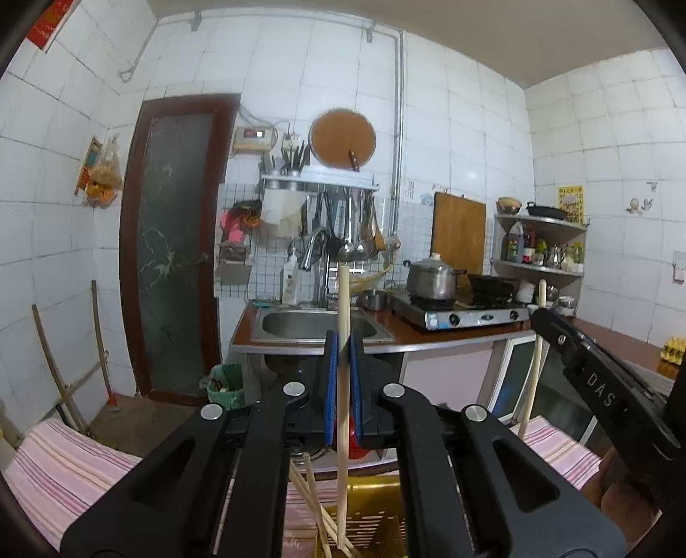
**Question:** Identify the one closer to the camera: point (264, 130) or point (531, 248).
A: point (264, 130)
B: point (531, 248)
**Answer:** A

**Question:** Could you estimate how far point (502, 228) is from the camera?
A: 0.99 m
B: 1.65 m
C: 0.60 m
**Answer:** B

**Question:** the depth at point (487, 222)?
A: 1.64 m
B: 3.48 m
C: 0.78 m
**Answer:** A

**Question:** What's the camera depth reading for point (412, 291)?
A: 0.36 m
B: 1.19 m
C: 0.54 m
D: 0.80 m
**Answer:** B

